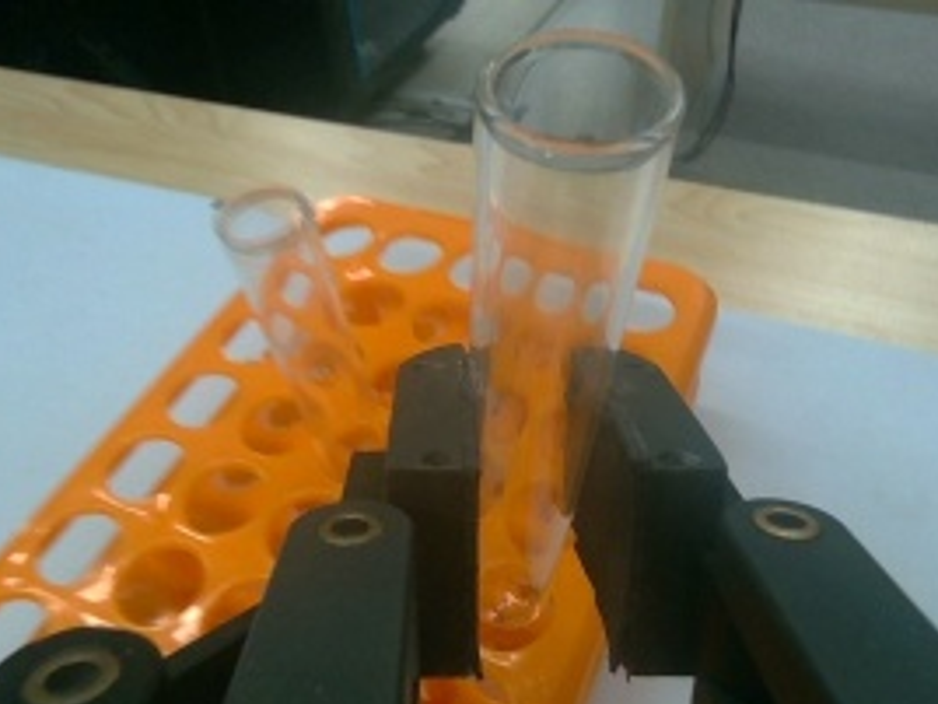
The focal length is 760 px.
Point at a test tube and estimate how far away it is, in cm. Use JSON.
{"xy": [264, 218], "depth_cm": 12.0}
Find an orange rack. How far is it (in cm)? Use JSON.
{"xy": [141, 551], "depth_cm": 16.0}
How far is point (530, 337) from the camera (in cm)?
7.4
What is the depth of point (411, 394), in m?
0.09
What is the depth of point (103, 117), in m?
0.42
